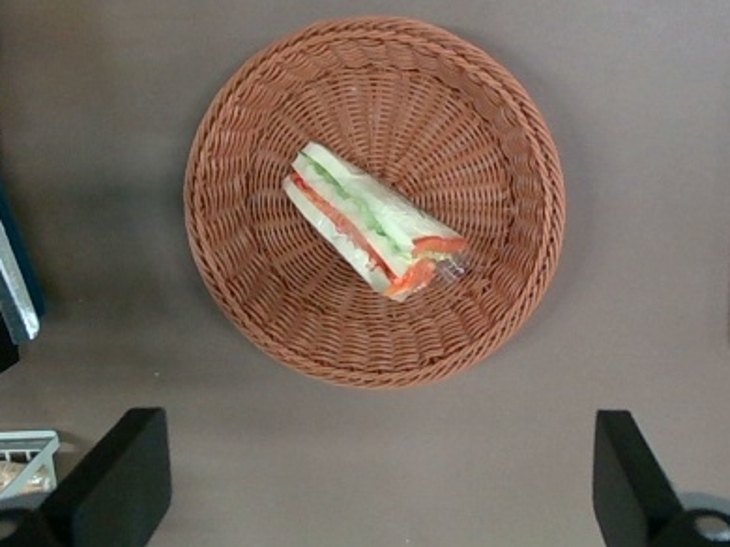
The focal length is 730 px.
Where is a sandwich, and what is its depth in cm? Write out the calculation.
Position in the image: (373, 221)
Edge pixels: (347, 261), (392, 192)
Size in pixels = √((392 - 347)² + (261 - 192)²) = 82 px
Physical size ≈ 6.1 cm
Depth = focal length × physical size / size in pixels = 730 × 6.1 / 82 = 54.3 cm
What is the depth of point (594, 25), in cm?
57.6
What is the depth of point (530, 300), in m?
0.568
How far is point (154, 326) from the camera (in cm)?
64.1
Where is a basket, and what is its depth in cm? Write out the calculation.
Position in the image: (249, 272)
Edge pixels: (184, 203), (564, 203)
Size in pixels = 564 - 184 = 380 px
Physical size ≈ 29.1 cm
Depth = focal length × physical size / size in pixels = 730 × 29.1 / 380 = 55.9 cm
